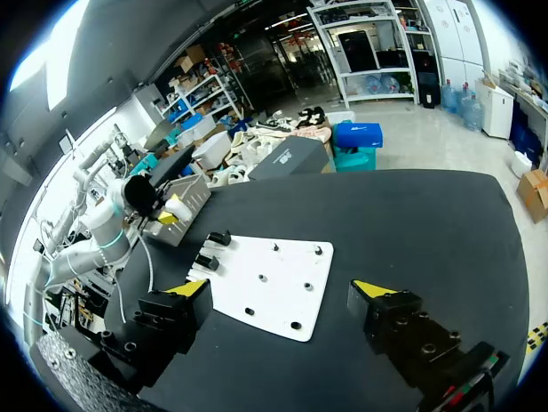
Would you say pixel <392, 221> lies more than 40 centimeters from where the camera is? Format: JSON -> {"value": false}
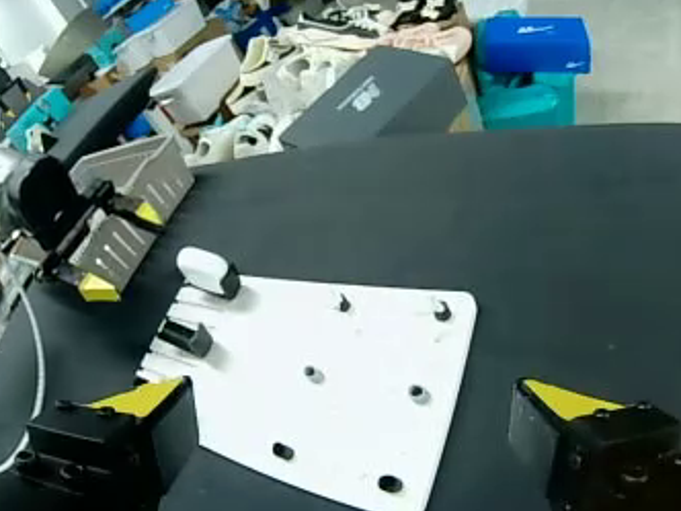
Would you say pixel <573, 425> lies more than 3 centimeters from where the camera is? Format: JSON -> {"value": true}
